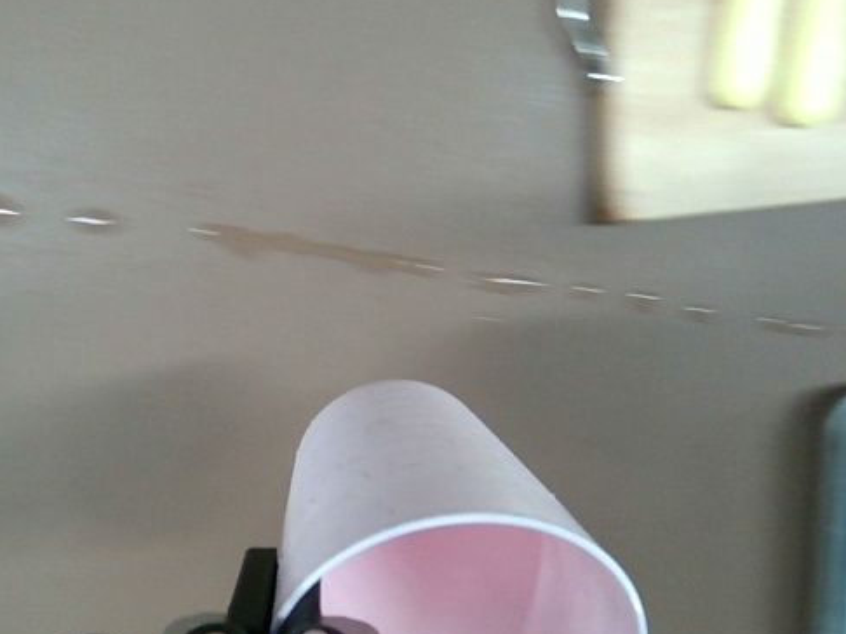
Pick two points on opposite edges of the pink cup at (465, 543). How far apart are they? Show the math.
Real size ≈ 7.9 cm
Opposite edges: (291, 491), (635, 594)
Size in pixels = √((635 − 291)² + (594 − 491)²) = 359 px
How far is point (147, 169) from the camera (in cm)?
30.8
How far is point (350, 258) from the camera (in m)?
0.32
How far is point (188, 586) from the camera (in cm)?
35.5
